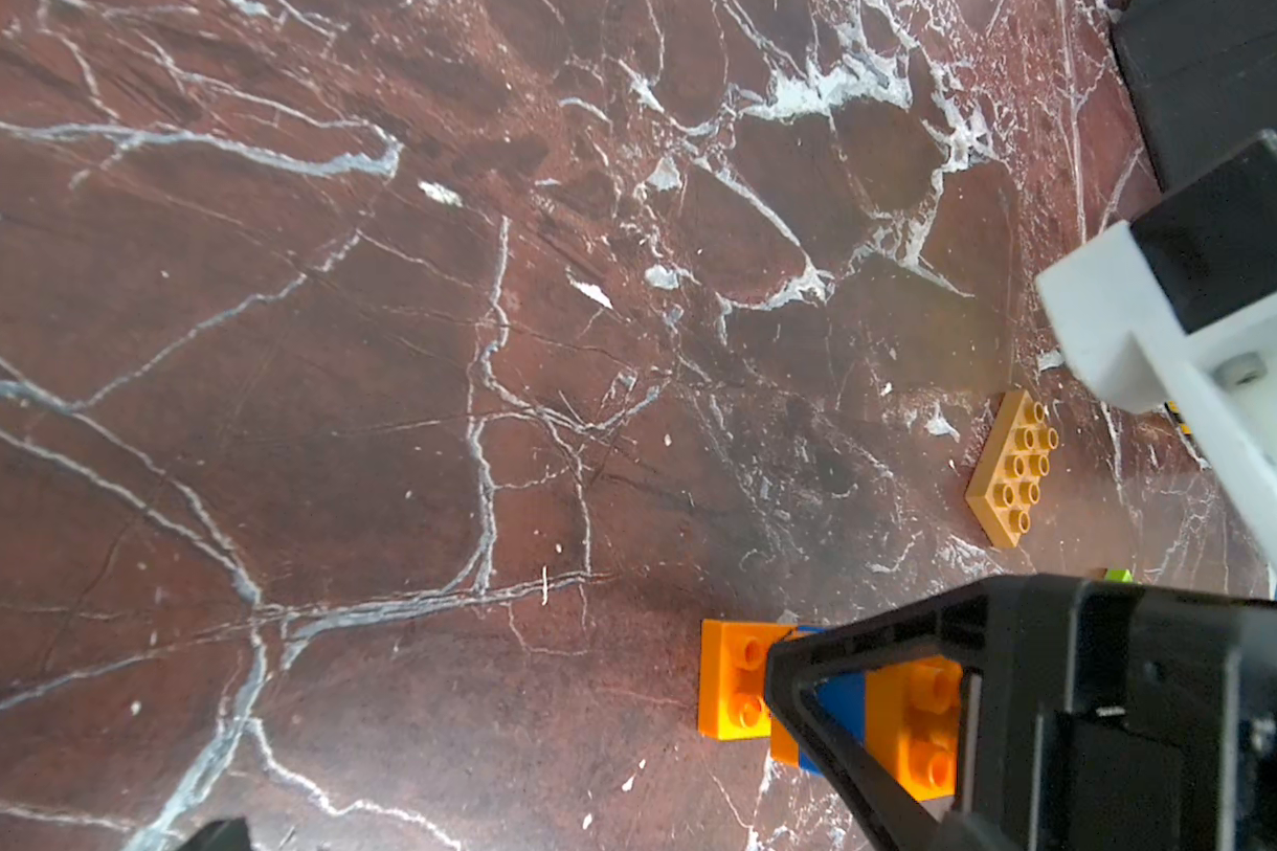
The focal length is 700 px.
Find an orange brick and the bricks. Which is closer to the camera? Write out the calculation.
Orange brick: pixel (1013, 469), depth ~ 30.8 cm
Bricks: pixel (736, 694), depth ~ 20.9 cm
Comparison: 20.9 < 30.8
Closer to the camera: bricks
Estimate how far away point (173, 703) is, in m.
0.139
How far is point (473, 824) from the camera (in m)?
0.171
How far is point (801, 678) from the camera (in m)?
0.177
